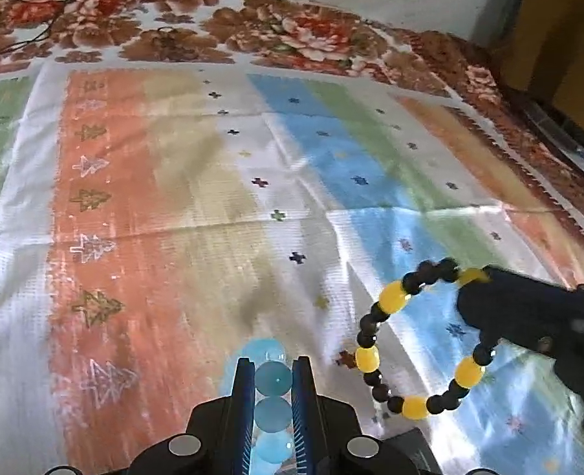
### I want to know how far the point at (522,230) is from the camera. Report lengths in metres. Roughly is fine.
0.58

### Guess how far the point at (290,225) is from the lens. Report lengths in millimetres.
414

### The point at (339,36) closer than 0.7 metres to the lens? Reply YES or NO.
NO

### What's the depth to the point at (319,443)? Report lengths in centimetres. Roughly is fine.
8

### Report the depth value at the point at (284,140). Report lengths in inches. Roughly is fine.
21

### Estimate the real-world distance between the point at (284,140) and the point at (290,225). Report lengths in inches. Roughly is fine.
7

